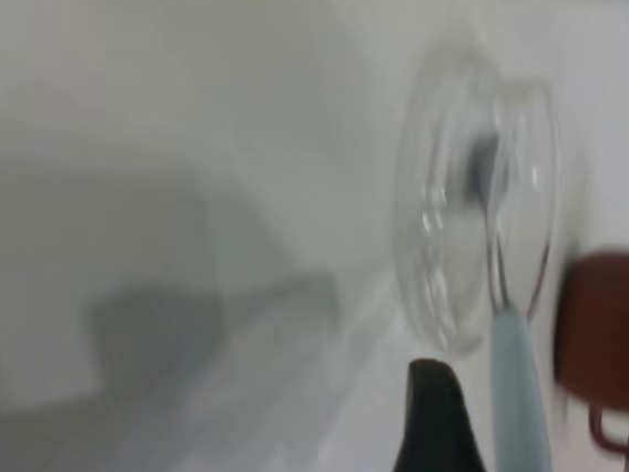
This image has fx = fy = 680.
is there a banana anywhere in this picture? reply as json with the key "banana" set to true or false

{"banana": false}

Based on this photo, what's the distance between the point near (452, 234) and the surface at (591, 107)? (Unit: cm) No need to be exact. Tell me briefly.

approx 25 centimetres

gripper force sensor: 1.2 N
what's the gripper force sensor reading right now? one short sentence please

the gripper force sensor reads 1.2 N.

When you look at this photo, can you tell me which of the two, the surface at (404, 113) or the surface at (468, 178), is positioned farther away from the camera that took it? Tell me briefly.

The surface at (468, 178), I'd say.

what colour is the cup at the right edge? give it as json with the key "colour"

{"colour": "reddish-brown"}

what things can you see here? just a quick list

clear glass dish, utensil with a pale blue handle, reddish-brown cup, black gripper tip

